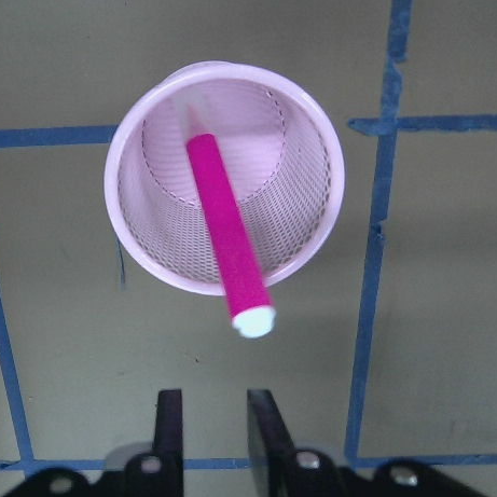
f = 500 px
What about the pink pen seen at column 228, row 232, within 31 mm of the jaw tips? No
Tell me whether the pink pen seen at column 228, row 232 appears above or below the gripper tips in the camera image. Above
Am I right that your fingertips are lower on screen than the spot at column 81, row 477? No
